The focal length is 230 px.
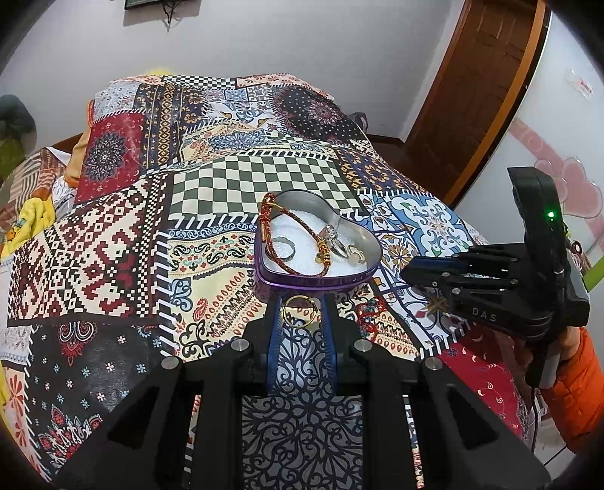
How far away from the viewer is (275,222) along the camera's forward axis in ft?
0.600

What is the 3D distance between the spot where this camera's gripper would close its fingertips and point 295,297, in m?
0.022

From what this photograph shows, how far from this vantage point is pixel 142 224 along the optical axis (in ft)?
0.585

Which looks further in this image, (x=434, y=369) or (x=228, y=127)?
(x=228, y=127)

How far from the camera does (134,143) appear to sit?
1.165 feet

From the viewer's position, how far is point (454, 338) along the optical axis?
0.151 meters

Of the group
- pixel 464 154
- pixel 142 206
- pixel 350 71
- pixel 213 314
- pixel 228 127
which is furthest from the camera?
pixel 464 154

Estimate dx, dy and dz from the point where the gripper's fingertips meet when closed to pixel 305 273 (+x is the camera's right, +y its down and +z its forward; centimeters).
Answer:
(0.1, -1.4, 2.5)

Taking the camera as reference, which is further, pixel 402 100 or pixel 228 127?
pixel 402 100

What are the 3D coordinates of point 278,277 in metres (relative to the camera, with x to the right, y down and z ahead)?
(-0.015, 0.021, 0.139)

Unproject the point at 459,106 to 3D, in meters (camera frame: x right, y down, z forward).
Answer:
(1.256, -1.099, 1.308)

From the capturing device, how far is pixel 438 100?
147.2 centimetres

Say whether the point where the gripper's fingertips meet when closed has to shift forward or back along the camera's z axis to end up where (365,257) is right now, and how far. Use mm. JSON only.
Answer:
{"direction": "forward", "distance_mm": 43}

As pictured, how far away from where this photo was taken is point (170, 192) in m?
0.202

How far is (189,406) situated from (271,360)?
0.036 meters

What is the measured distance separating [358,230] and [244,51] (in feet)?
4.509

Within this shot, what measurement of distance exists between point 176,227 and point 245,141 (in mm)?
254

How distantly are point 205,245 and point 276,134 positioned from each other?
0.303m

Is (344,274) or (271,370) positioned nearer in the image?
(271,370)

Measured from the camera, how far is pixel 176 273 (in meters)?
0.159

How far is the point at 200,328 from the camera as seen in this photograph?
0.138 metres

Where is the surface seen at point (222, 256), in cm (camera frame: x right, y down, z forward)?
(-6.3, 1.1, 17.3)

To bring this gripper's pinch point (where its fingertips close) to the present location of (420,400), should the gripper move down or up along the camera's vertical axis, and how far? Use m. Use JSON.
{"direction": "down", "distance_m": 0.018}

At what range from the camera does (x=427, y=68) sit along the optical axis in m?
1.390

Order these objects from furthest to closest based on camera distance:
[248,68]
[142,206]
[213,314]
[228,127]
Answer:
[248,68] > [228,127] > [142,206] > [213,314]

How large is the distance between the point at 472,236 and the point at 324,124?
484 millimetres

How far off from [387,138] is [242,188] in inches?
85.13
